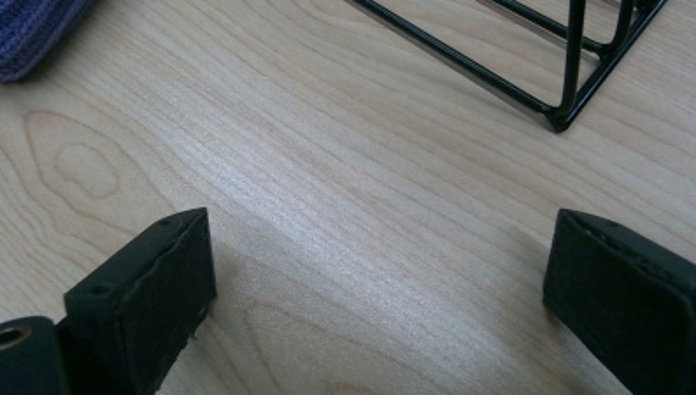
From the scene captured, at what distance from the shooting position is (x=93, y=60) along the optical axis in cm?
13.0

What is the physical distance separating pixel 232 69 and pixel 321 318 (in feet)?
0.285

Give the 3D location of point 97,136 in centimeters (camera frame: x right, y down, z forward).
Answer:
(-7.8, -1.9, 11.8)

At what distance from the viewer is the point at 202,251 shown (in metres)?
0.080

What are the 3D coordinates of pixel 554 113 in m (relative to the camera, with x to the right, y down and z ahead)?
(0.063, -0.026, 0.116)

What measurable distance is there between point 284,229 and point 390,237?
0.029m

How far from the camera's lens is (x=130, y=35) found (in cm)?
13.5

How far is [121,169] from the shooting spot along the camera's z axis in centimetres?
11.3

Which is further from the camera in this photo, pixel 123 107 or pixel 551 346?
pixel 123 107

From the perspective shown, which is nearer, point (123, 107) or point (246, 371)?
point (246, 371)

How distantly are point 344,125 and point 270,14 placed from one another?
0.182ft

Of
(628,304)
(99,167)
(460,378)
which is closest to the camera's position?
(628,304)

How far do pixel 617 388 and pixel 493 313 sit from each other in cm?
3.1

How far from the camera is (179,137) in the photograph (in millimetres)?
117

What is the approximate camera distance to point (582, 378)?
89 mm

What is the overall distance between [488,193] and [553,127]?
3.2 centimetres

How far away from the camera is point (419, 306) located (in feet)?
0.316

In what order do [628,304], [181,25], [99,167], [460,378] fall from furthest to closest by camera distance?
[181,25]
[99,167]
[460,378]
[628,304]

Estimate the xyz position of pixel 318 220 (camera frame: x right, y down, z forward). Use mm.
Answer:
(-8, 6, 106)

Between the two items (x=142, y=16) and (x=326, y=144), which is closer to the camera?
(x=326, y=144)

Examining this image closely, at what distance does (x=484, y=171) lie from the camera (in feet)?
0.367

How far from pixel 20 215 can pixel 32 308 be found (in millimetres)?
28

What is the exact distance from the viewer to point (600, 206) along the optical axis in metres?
0.107
